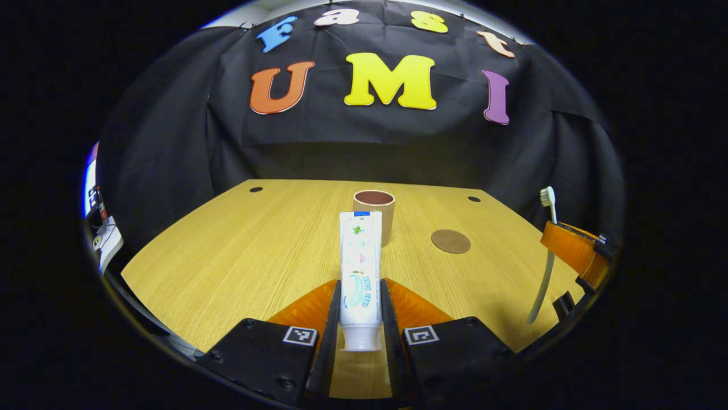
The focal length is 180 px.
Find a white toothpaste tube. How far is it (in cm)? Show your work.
Pixel: (360, 267)
Edges: (340, 281), (380, 281)
Apparent span = 380 - 340 = 40 px
Real span: about 3.0 cm
Distance from the camera = focal length * real span / apparent span = 180 * 3.0 / 40 = 13.5 cm
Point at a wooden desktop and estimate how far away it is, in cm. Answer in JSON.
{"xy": [256, 250], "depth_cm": 29.0}
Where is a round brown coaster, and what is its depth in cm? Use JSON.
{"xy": [450, 241], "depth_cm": 35.2}
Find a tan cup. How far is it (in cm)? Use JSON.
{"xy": [388, 225], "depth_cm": 31.8}
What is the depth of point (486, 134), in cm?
55.8
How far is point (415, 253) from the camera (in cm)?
31.7
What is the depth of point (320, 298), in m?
0.116
